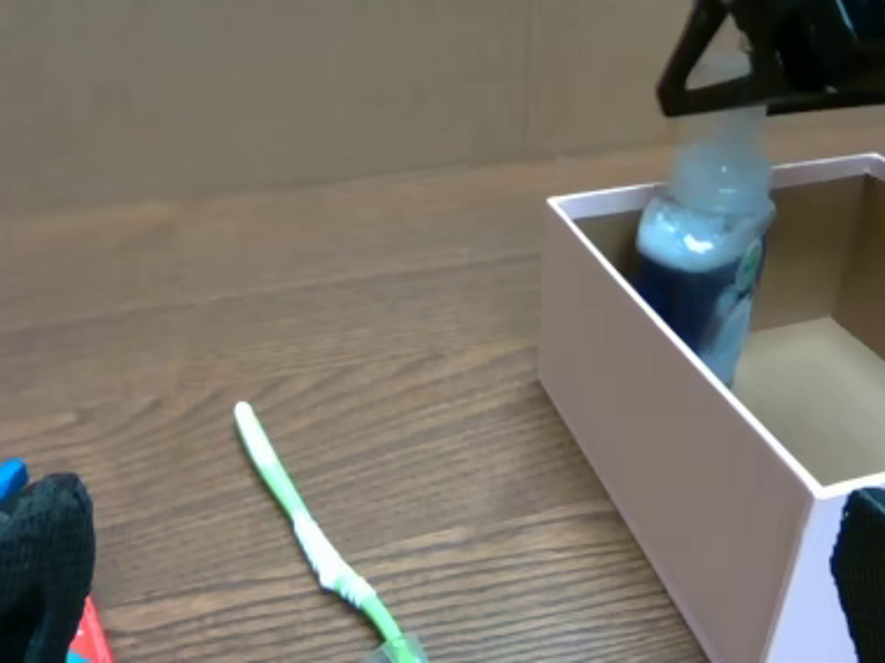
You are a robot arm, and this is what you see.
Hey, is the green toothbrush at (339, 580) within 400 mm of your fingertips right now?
yes

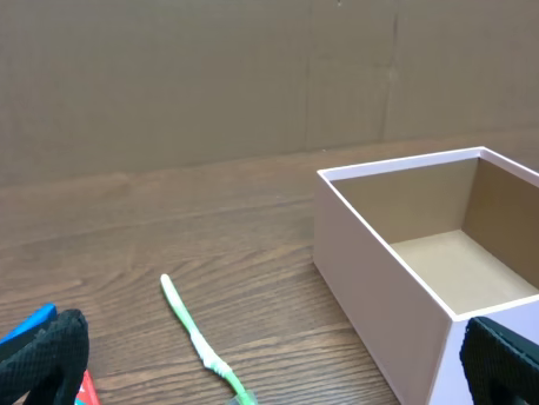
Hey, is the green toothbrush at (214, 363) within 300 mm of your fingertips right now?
yes

